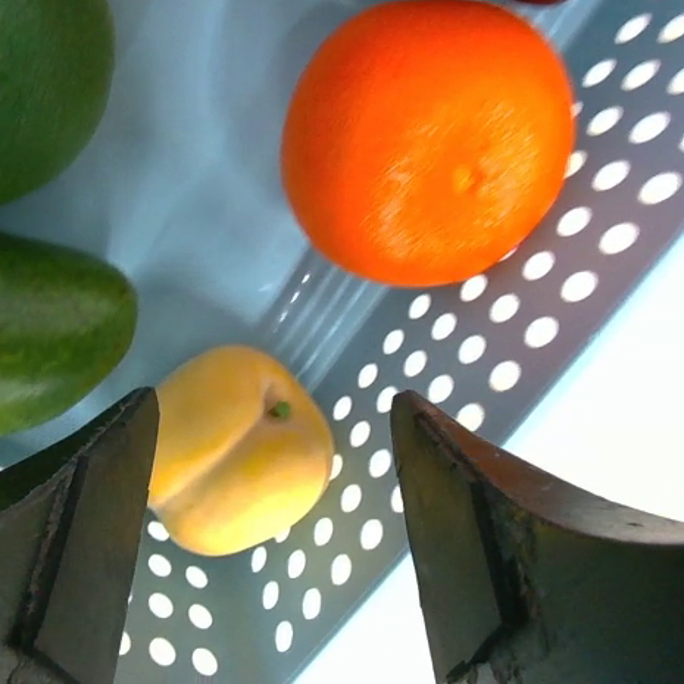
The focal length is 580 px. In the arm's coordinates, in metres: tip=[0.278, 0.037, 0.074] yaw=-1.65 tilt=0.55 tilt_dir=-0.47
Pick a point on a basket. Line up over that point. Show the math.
Basket: pixel (184, 143)
Where the gripper would land: (249, 349)
Gap right in the image ≈ -0.016 m
Gap up in the image ≈ 0.063 m
Image right, in the arm's axes = (cos(yaw), sin(yaw)) = (cos(-1.65), sin(-1.65)) = (-0.079, -0.997)
Image up, in the arm's axes = (-sin(yaw), cos(yaw)) = (0.997, -0.079)
Move = gap right · image right + gap up · image up = -0.016 · (-0.079, -0.997) + 0.063 · (0.997, -0.079) = (0.064, 0.011) m
New position = tip + move = (0.278, 0.037) + (0.064, 0.011) = (0.342, 0.048) m
Length of the move = √(0.064² + 0.011²) = 0.065 m
Lined up to begin with (within 0.02 m)? 0.065 ≥ 0.02, so no
